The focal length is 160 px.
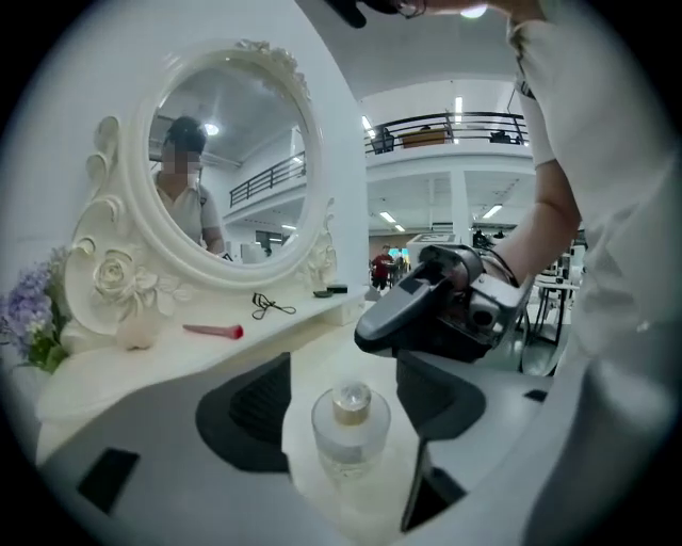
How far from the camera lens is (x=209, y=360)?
135 millimetres

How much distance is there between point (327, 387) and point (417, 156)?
3.089m

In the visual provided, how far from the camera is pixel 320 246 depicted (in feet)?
1.633

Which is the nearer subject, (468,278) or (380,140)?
(468,278)

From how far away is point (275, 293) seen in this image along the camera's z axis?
1.162ft

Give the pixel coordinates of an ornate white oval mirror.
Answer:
(229, 161)

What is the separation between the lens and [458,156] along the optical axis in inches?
72.90

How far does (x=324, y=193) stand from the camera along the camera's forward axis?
1.642ft

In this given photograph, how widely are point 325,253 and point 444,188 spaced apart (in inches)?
134.58

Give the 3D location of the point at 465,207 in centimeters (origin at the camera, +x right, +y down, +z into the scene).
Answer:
(182.4, -97.1, 194.6)

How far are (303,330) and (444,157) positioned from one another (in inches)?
120.84

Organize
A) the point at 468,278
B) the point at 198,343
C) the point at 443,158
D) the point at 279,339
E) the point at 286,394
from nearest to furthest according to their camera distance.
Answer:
the point at 286,394 < the point at 468,278 < the point at 198,343 < the point at 279,339 < the point at 443,158

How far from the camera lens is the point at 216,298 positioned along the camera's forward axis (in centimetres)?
24.0

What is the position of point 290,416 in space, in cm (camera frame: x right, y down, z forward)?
(-6.6, 18.5, 16.0)

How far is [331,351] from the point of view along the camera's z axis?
1.047 feet

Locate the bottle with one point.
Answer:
(346,428)

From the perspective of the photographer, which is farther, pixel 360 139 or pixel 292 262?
pixel 360 139

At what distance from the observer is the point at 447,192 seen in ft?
9.314

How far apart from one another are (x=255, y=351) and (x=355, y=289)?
337 mm
